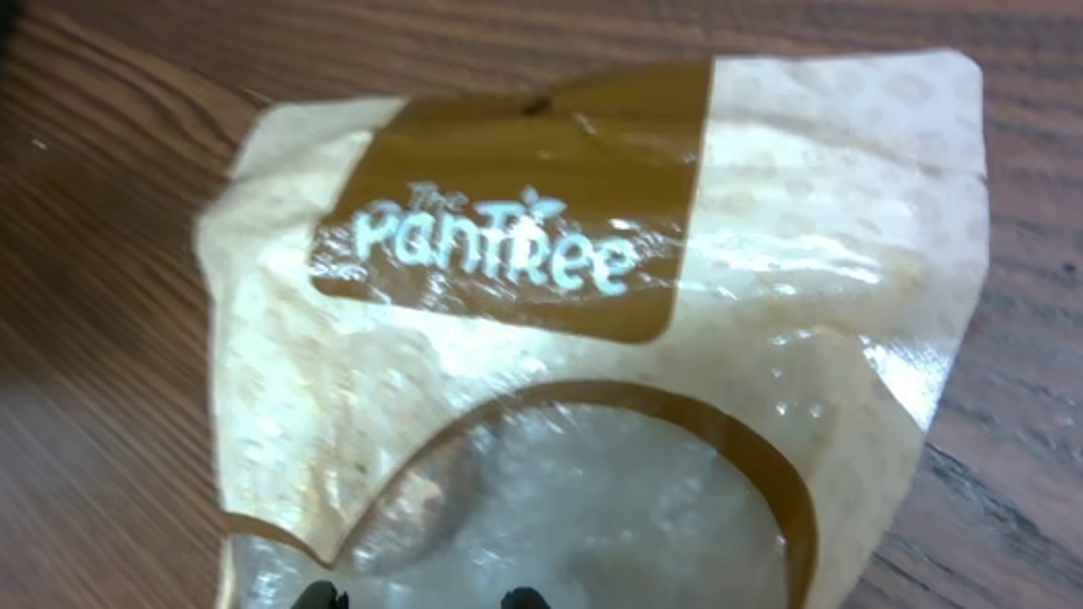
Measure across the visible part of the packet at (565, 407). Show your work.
Real span ≈ 13.4 cm
Edges: (215, 419), (936, 395)
Apparent span = √((936 - 215)² + (419 - 395)²) = 721 px
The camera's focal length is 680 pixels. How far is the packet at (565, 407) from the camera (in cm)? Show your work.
Distance = focal length × real span / apparent span = 680 × 13.4 / 721 = 12.6 cm
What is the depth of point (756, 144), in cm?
12.1
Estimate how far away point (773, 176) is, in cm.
11.8
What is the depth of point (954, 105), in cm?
11.9
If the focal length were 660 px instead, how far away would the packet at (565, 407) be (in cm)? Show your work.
Distance = focal length × real span / apparent span = 660 × 13.4 / 721 = 12.3 cm
